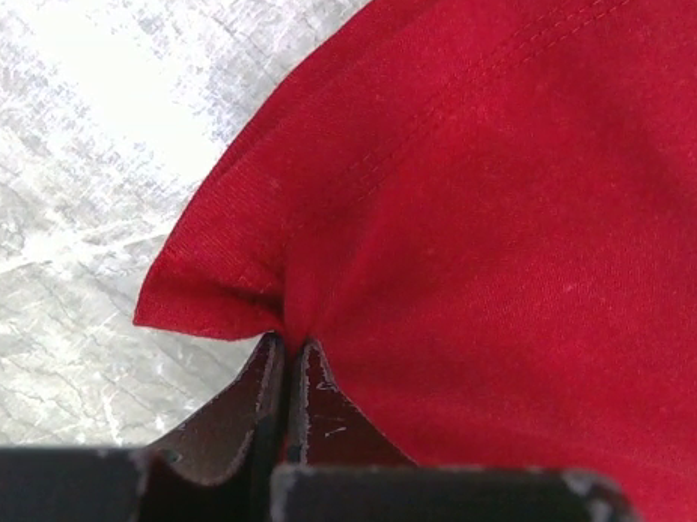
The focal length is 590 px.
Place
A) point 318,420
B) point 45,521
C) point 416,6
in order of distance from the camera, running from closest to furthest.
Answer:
point 45,521
point 318,420
point 416,6

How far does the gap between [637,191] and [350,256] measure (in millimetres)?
77

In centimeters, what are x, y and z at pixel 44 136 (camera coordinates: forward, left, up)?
(15.0, 7.9, 3.3)

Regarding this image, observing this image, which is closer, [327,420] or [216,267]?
[327,420]

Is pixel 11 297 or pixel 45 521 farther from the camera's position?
pixel 11 297

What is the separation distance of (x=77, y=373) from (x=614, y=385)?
0.161 metres

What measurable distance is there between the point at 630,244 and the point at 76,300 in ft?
0.510

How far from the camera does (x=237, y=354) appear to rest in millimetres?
175

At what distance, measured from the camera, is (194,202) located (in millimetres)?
148

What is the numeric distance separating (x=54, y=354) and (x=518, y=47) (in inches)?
6.09

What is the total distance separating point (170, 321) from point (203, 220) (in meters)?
0.031

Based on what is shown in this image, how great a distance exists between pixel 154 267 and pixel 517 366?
10.4cm

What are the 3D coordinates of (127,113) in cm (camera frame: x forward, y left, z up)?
(14.9, 5.7, 3.8)

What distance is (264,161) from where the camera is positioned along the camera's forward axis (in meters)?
0.147

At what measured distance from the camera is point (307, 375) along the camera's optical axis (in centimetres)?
11.2

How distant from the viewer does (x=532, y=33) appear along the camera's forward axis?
0.143m

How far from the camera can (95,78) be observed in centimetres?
14.5

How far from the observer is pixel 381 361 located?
0.164 m

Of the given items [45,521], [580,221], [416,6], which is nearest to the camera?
[45,521]

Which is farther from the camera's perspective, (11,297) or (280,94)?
(11,297)

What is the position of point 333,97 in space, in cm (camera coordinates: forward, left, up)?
(14.3, 0.4, 3.9)

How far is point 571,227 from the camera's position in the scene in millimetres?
159

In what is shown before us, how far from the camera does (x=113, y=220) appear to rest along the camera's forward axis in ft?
0.521
